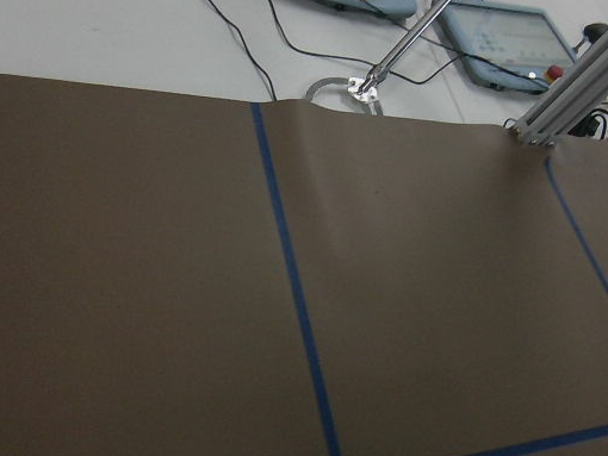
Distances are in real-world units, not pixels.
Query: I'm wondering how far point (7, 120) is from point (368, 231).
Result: 34.3 cm.
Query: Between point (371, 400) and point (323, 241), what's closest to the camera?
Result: Point (371, 400).
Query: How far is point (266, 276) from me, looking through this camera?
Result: 49.6 cm.
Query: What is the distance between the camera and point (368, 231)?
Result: 56.4 cm.
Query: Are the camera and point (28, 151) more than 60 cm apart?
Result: No.
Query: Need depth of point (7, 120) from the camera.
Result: 48.9 cm.
